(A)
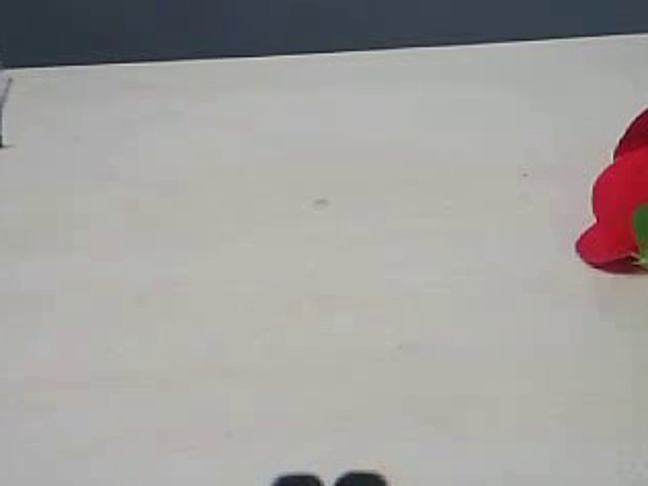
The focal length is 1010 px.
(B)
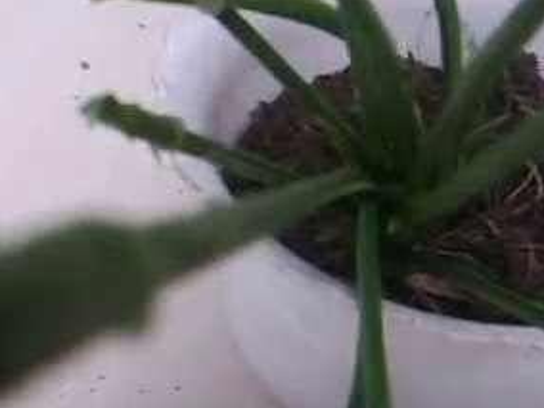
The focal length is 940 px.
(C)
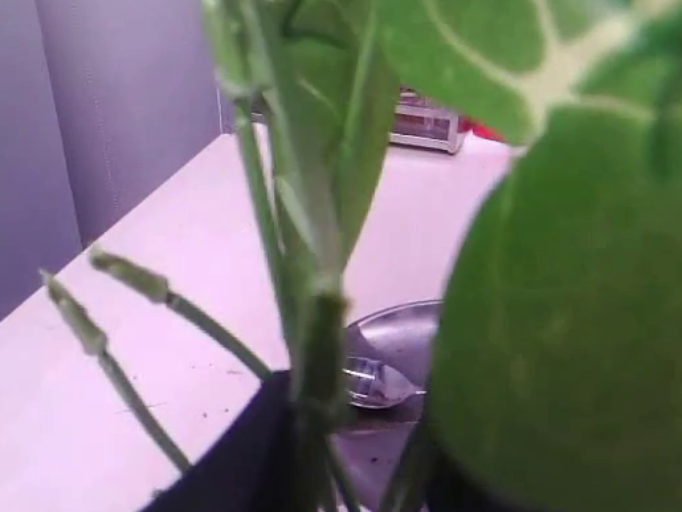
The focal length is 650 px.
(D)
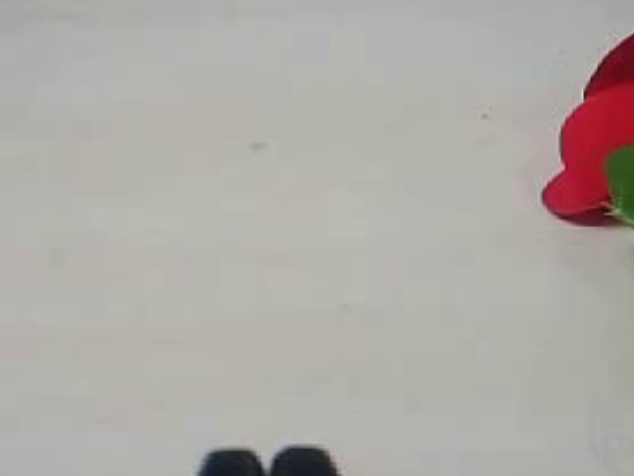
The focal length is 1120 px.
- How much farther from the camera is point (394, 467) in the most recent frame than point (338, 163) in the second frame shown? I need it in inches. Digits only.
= 5.4
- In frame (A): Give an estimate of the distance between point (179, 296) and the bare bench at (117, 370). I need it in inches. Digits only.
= 2.1
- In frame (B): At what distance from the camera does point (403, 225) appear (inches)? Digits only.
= 7.0
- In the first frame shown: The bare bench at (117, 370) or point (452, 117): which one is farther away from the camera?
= point (452, 117)
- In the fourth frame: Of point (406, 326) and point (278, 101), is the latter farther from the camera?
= yes
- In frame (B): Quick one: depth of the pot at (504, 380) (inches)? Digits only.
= 6.6
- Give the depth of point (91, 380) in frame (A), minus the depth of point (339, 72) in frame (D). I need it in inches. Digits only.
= -6.6
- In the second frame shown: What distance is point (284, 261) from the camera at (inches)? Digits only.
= 6.2
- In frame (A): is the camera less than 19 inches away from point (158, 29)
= no
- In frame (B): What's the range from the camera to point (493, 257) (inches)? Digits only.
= 7.4
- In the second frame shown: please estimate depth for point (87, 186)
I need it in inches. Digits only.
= 11.1
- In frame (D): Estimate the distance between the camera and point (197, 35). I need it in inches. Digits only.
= 23.7
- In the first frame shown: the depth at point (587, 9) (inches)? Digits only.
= 31.0
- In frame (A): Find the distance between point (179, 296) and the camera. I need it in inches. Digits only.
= 17.4
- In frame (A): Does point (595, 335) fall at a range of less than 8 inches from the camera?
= no
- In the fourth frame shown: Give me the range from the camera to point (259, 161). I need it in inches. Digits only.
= 19.4
